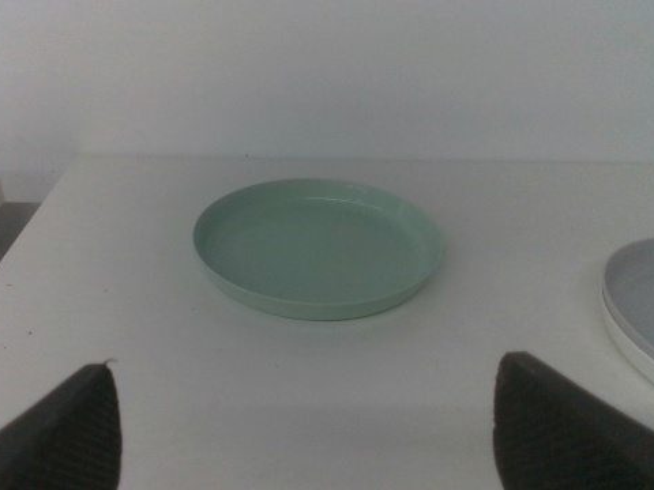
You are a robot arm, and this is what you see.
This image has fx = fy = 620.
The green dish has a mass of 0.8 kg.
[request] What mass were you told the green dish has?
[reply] The green dish has a mass of 0.8 kg.
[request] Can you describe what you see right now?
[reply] A shallow round green dish sits on a white surface between two dark gripper fingers, with a grey and white round item partly visible at the right edge and a pale wall behind.
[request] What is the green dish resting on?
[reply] The green dish is on a flat white surface.
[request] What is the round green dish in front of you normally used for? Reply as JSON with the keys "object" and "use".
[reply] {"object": "round green dish", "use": "holding or serving food"}
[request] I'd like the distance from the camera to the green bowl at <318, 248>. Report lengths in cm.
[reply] 47.8 cm.
